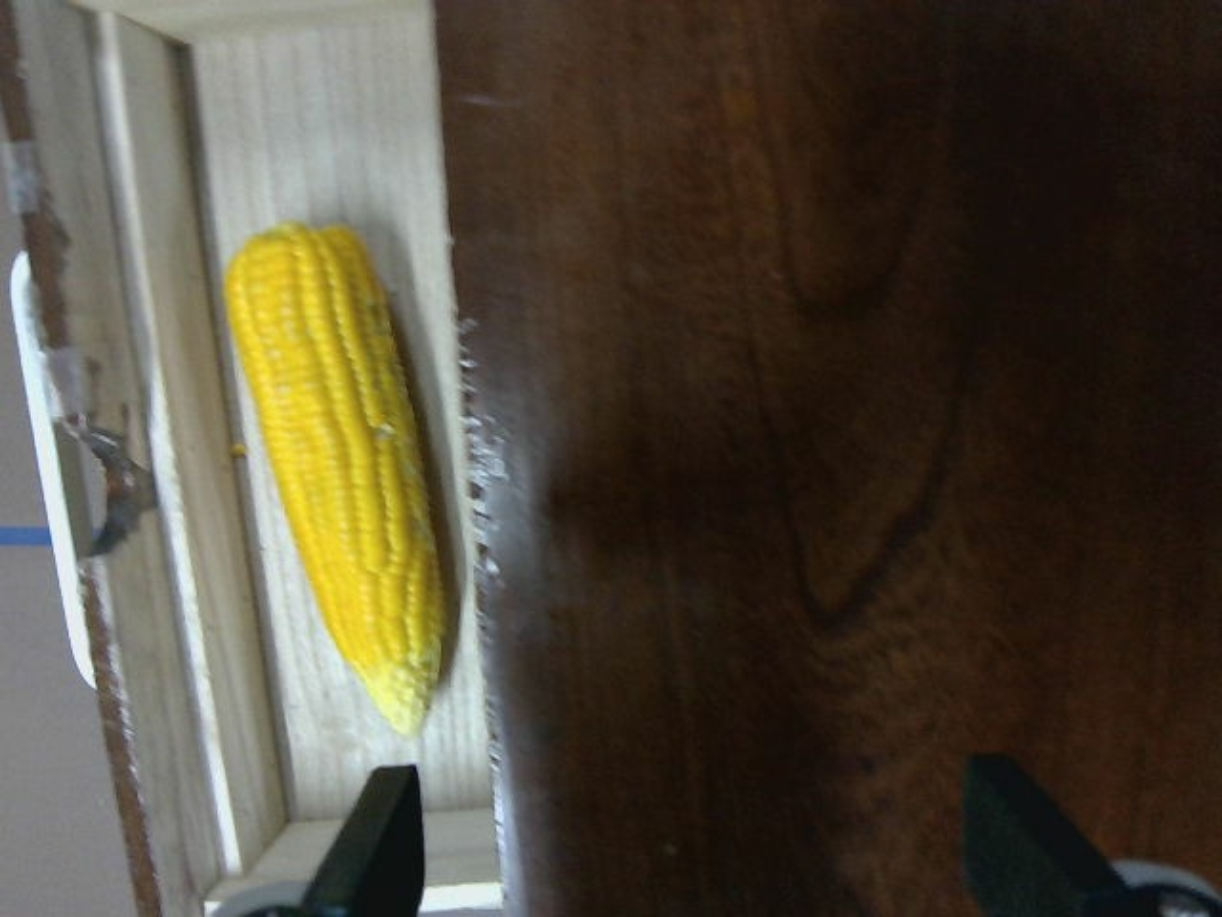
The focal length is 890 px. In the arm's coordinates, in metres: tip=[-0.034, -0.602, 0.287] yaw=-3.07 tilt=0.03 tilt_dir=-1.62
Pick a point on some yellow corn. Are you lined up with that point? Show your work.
Yellow corn: at (302, 291)
Where the gripper would land: (676, 727)
Offset right in the picture ≈ -0.109 m
Offset up in the picture ≈ 0.103 m
Picture right, in the arm's axes = (cos(yaw), sin(yaw)) = (cos(-3.07), sin(-3.07)) = (-0.997, -0.072)
Picture up, in the arm's axes = (-sin(yaw), cos(yaw)) = (0.072, -0.997)
Move = offset right * picture right + offset up * picture up = -0.109 * (-0.997, -0.072) + 0.103 * (0.072, -0.997) = (0.116, -0.095) m
Target = tip + move = (-0.034, -0.602) + (0.116, -0.095) = (0.082, -0.697) m
Distance to move = sqrt(0.116^2 + (-0.095)^2) = 0.150 m
Lined up (within 0.02 m)? 0.150 >= 0.02, so no
